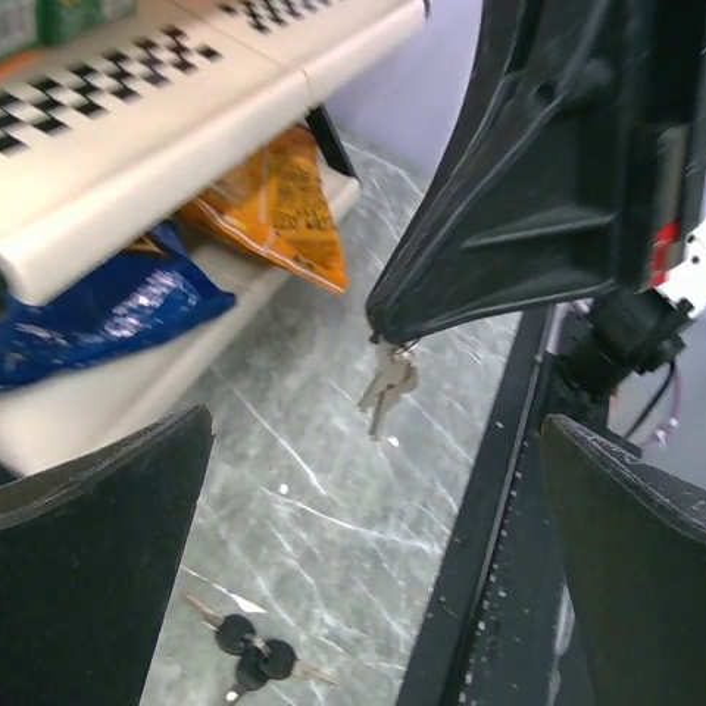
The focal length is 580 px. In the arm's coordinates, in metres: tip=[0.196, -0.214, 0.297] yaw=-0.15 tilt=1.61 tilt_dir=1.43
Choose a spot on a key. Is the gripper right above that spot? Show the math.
Key: at (278, 665)
Going straight down, the gripper lands at: (244, 673)
Offset right in the picture ≈ 0.020 m
Offset up in the picture ≈ 0.005 m
Picture right, in the arm's axes = (cos(yaw), sin(yaw)) = (cos(-0.15), sin(-0.15)) = (0.989, -0.149)
Picture up, in the arm's axes = (-sin(yaw), cos(yaw)) = (0.149, 0.989)
Move = offset right × picture right + offset up × picture up = 0.020 × (0.989, -0.149) + 0.005 × (0.149, 0.989) = (0.021, 0.002) m
New position = tip + move = (0.196, -0.214) + (0.021, 0.002) = (0.217, -0.212) m
Length of the move = √(0.021² + 0.002²) = 0.021 m
Lined up (within 0.02 m)? 0.021 ≥ 0.02, so no
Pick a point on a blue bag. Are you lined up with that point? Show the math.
Blue bag: at (141, 300)
Going straight down, the gripper lands at: (244, 673)
Offset right in the picture ≈ -0.122 m
Offset up in the picture ≈ 0.219 m
Picture right, in the arm's axes = (cos(yaw), sin(yaw)) = (cos(-0.15), sin(-0.15)) = (0.989, -0.149)
Picture up, in the arm's axes = (-sin(yaw), cos(yaw)) = (0.149, 0.989)
Move = offset right × picture right + offset up × picture up = -0.122 × (0.989, -0.149) + 0.219 × (0.149, 0.989) = (-0.088, 0.235) m
New position = tip + move = (0.196, -0.214) + (-0.088, 0.235) = (0.108, 0.021) m
Length of the move = √((-0.088)² + 0.235²) = 0.251 m
Lined up (within 0.02 m)? 0.251 ≥ 0.02, so no
